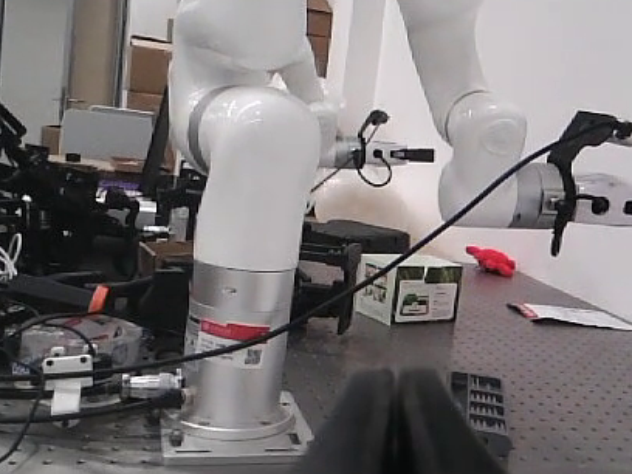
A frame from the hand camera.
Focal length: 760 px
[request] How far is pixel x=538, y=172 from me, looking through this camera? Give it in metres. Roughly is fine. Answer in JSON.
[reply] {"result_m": 0.82}
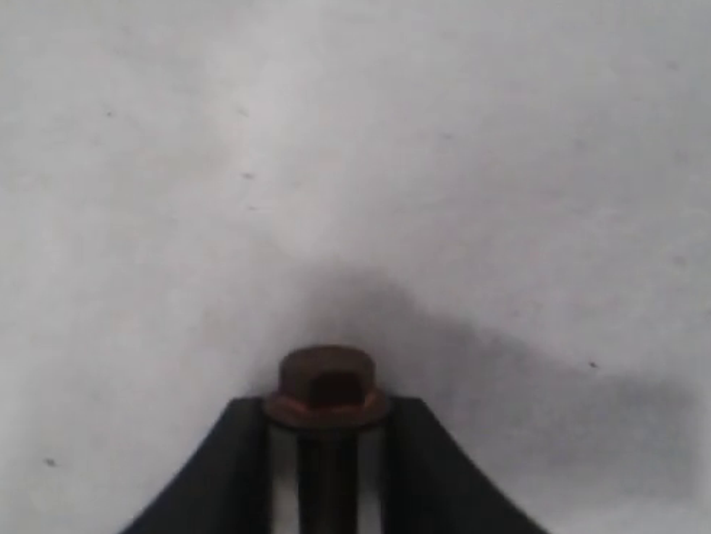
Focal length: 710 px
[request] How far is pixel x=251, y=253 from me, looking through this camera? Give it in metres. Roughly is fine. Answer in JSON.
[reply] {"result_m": 0.13}
